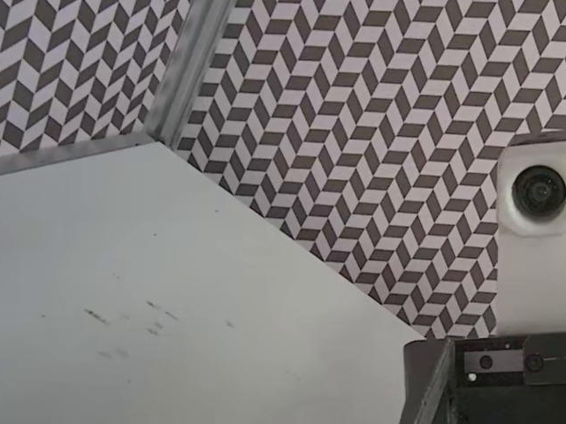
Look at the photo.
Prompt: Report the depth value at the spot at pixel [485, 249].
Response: Somewhere near 0.743 metres.

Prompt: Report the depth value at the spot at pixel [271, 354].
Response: Somewhere near 0.594 metres.

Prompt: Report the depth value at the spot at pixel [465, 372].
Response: Somewhere near 0.225 metres.

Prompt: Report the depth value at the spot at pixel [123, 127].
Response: Somewhere near 0.828 metres.

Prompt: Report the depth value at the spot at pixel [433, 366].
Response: Somewhere near 0.213 metres.

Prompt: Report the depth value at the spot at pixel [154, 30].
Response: Somewhere near 0.778 metres.

